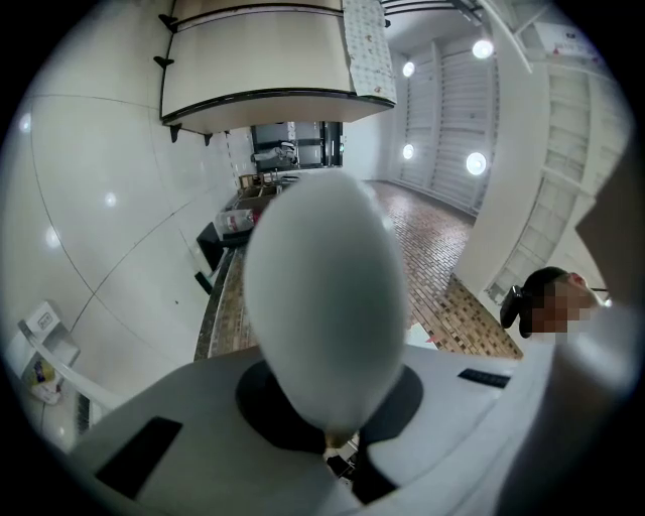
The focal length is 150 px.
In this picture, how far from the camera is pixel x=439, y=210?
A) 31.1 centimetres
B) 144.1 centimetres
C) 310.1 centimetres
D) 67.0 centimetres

C

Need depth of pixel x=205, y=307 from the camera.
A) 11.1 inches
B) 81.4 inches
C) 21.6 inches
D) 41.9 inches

D

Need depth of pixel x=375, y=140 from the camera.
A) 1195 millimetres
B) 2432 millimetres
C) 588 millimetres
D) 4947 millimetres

D

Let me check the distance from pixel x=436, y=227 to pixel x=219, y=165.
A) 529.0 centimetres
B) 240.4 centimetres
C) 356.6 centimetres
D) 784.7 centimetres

C

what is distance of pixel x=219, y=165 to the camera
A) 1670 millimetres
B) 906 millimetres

A

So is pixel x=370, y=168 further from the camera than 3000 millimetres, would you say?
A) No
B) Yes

B

